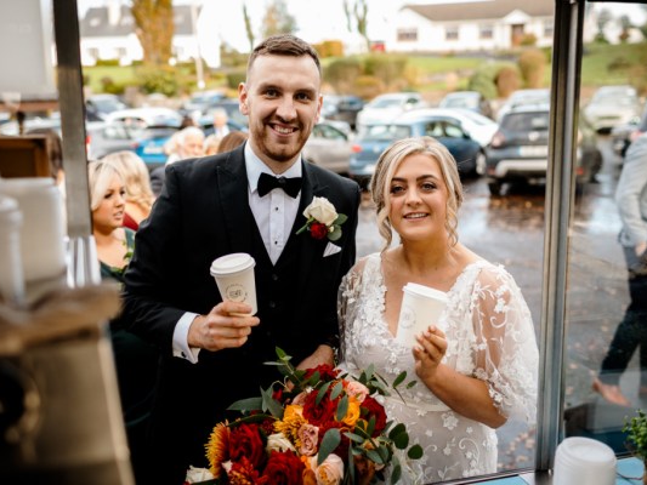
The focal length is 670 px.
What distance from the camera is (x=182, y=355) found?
2.03m

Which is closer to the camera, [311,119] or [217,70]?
[311,119]

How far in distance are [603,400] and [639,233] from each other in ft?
3.56

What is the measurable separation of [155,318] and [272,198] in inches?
21.0

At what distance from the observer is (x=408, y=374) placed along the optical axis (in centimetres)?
223

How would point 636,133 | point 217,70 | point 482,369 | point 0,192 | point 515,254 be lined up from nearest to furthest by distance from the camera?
point 0,192 < point 482,369 < point 636,133 < point 515,254 < point 217,70

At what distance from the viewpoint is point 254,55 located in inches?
86.4

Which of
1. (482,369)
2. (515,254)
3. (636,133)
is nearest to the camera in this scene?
(482,369)

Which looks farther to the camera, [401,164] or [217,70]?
[217,70]

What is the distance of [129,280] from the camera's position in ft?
7.04

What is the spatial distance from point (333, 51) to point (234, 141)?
1284 cm

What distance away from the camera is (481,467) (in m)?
2.25

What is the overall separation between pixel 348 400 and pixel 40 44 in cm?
101

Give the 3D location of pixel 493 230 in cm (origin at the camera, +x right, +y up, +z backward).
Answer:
(247, 17, -969)

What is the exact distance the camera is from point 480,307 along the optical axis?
220cm

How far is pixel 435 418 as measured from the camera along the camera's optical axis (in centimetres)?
221

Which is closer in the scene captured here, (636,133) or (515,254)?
(636,133)

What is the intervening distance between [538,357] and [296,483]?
3.43 feet

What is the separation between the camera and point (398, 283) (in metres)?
2.37

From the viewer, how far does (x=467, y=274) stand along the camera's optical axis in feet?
7.47

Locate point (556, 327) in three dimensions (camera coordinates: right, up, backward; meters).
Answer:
(0.68, -0.25, -1.96)

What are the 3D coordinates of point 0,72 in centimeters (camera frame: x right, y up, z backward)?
(-44, 23, -91)

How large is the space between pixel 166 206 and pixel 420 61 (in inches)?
749
